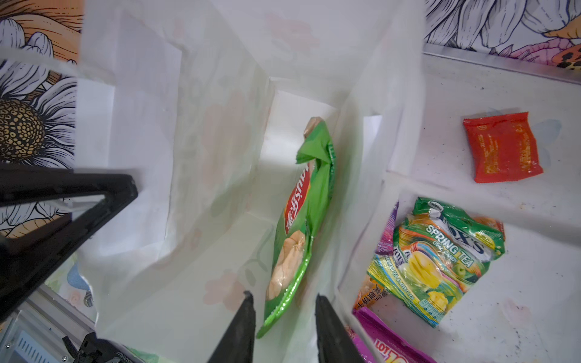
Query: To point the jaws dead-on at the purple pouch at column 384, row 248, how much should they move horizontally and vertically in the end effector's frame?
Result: Shift 15.4 centimeters right and 12.2 centimeters down.
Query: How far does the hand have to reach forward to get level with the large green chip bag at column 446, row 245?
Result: 16.2 centimeters in the pointing direction.
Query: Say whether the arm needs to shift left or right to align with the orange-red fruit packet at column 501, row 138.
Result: Right, that's it.
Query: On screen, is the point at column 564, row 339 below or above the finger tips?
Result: The point at column 564, row 339 appears below the finger tips in the picture.
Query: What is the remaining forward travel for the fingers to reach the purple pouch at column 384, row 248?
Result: Roughly 17.6 centimeters.
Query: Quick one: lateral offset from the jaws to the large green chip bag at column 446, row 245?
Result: 23.3 centimeters right or so.
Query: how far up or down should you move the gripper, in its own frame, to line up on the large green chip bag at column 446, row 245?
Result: The gripper should go 10.5 centimeters down.
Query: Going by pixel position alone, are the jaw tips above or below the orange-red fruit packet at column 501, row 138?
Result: The jaw tips appear below the orange-red fruit packet at column 501, row 138 in the image.
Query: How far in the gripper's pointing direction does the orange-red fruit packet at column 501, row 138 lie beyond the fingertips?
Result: Roughly 26.1 centimeters.
